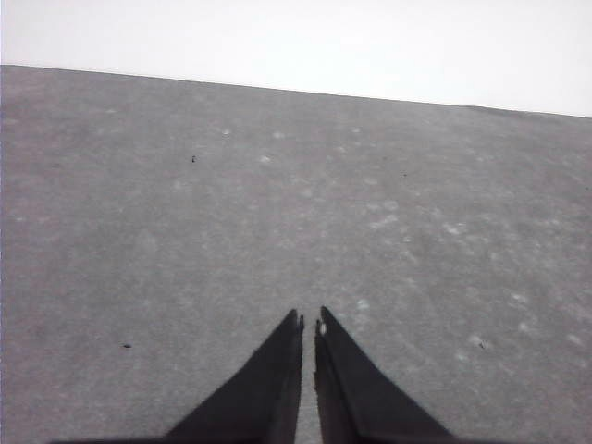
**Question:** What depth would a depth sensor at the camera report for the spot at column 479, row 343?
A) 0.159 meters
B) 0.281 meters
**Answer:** B

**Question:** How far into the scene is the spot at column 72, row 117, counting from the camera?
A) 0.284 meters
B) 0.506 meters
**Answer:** B

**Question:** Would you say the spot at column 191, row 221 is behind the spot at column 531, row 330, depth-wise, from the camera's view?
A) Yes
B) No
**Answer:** A

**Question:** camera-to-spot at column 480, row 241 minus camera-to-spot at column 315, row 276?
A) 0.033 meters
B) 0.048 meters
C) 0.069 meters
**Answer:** C

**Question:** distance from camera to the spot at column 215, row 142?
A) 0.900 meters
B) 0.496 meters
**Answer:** B

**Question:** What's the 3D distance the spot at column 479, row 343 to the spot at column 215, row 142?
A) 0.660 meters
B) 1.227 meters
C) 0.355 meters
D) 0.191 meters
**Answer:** C

